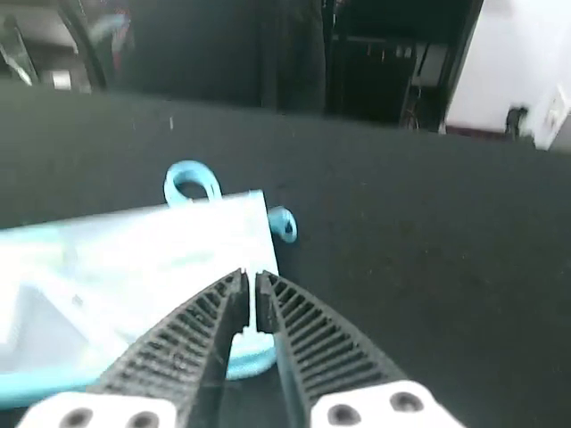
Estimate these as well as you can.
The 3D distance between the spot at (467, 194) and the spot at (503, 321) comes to 11.1 centimetres.
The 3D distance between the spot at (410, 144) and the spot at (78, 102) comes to 36.2 centimetres.
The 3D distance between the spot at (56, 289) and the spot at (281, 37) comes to 49.1 centimetres.
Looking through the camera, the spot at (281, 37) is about 62.2 centimetres away.
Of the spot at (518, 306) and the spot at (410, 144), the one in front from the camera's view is the spot at (518, 306).
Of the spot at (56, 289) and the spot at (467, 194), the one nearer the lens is the spot at (56, 289).
